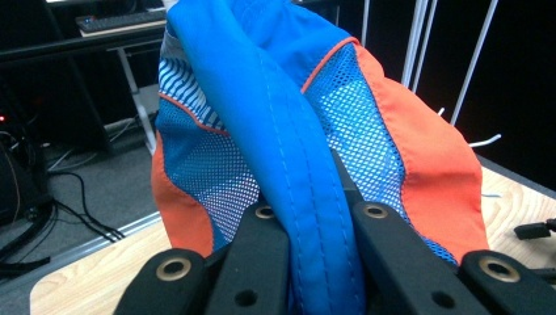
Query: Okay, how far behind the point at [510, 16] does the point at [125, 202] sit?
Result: 0.33 metres.
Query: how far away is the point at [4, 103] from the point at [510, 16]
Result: 2.24 metres.
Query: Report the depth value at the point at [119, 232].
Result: 1.25 metres.
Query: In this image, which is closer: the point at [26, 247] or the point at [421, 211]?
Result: The point at [421, 211].
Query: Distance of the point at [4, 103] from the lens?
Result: 1.37 metres.
